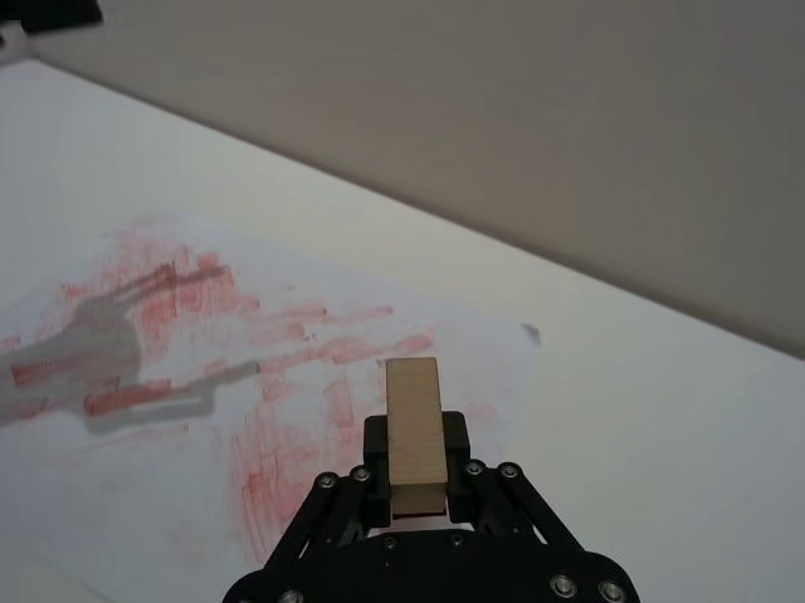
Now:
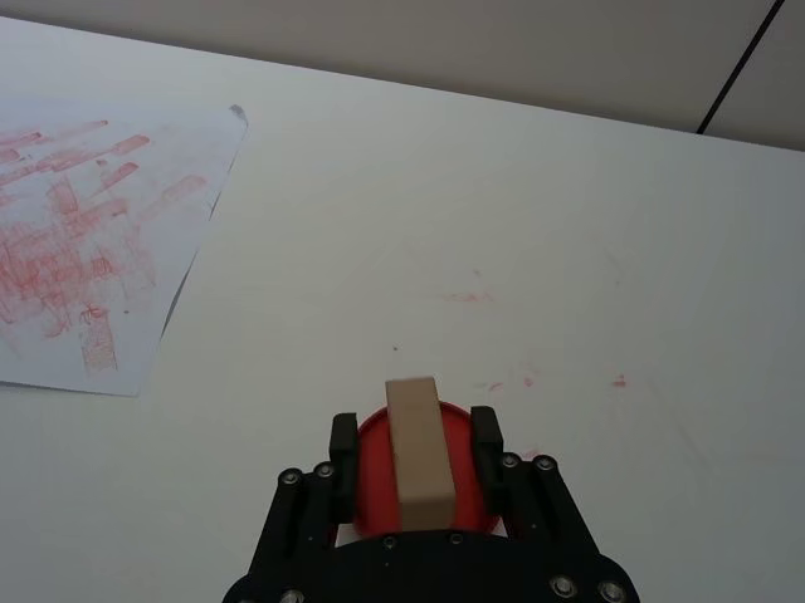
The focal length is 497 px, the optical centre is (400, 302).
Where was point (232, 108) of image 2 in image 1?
[524, 326]
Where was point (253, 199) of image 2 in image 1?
[545, 464]
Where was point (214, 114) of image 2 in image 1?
[503, 327]
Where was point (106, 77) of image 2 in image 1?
[396, 253]
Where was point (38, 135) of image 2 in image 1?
[324, 311]
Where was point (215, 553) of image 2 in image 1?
out of view
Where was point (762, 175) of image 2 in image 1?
out of view
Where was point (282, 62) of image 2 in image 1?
[576, 269]
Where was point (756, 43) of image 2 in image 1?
out of view
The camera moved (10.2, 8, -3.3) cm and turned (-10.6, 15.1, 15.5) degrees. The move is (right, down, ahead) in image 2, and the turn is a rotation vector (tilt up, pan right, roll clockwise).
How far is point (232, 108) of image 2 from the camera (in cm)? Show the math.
In image 1: (524, 326)
Lens distortion: small
Without the rotation = (524, 326) rotated by (10.6, -15.1, -15.5) degrees = (382, 219)
Parallax in x = 382 - 232 = 150 px
Pixels from centre = 382 - 400 = -18 px
Depth = (focal length * move right - pixels from centre * move ahead) / parallax = (497 * 10.2 - (-18) * (-3.3)) / 150 = (5069.4 - 59.4) / 150 = 5010 / 150 = 33.4 cm
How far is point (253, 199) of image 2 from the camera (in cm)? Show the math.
In image 1: (545, 464)
Lens distortion: small
Without the rotation = (545, 464) rotated by (10.6, -15.1, -15.5) degrees = (431, 339)
Parallax in x = 431 - 253 = 178 px
Pixels from centre = 431 - 400 = 31 px
Depth = (focal length * move right - pixels from centre * move ahead) / parallax = (497 * 10.2 - 31 * (-3.3)) / 178 = (5069.4 - (-102.3)) / 178 = 5171.7 / 178 = 29.1 cm
